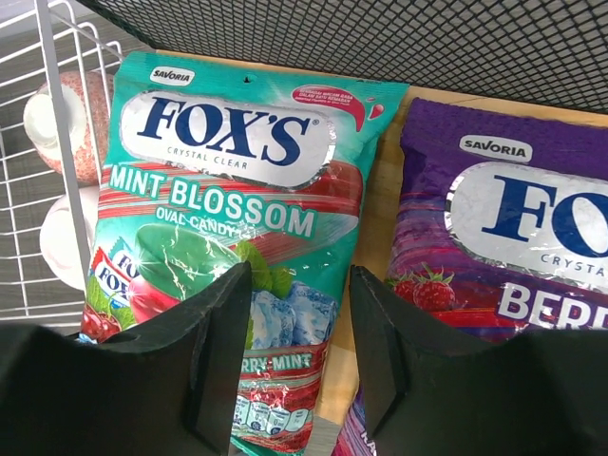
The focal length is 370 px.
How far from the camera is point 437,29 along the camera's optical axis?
101 millimetres

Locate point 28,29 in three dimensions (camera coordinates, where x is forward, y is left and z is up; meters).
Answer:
(0.410, 0.308, 0.220)

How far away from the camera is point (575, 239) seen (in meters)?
0.11

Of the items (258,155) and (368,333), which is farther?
(258,155)

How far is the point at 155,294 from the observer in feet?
0.52

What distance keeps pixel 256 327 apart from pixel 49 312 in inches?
17.10

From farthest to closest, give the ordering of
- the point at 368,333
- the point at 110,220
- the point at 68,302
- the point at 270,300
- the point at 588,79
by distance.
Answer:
the point at 68,302
the point at 110,220
the point at 270,300
the point at 588,79
the point at 368,333

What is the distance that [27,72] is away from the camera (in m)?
0.42

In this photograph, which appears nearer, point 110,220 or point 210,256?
point 210,256

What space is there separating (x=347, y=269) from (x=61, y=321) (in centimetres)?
44.9

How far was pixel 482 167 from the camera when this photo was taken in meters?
0.12

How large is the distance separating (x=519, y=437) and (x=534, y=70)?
0.11 meters

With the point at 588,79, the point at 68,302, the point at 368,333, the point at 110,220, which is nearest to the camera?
the point at 368,333

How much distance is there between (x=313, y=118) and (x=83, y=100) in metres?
0.29

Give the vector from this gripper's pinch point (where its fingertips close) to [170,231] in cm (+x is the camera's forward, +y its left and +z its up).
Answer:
(0.2, 5.2, 1.6)

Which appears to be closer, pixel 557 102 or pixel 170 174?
pixel 557 102

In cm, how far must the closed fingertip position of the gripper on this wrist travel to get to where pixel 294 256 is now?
1.4

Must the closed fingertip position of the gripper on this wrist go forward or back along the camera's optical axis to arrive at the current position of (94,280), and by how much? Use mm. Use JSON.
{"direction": "forward", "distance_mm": 23}

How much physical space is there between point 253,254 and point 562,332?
115 millimetres

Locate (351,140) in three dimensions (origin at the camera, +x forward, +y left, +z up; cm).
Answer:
(13.3, -1.6, 3.1)

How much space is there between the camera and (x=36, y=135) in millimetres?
339

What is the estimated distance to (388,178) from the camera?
15.0 cm

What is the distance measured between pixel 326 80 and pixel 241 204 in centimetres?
6.1

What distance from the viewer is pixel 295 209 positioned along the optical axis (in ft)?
0.44

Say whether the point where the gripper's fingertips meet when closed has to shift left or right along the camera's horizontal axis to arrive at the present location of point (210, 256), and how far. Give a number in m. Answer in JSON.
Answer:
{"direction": "left", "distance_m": 0.035}

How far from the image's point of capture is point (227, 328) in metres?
0.09

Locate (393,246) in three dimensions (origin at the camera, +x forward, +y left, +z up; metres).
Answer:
(0.139, -0.033, -0.007)
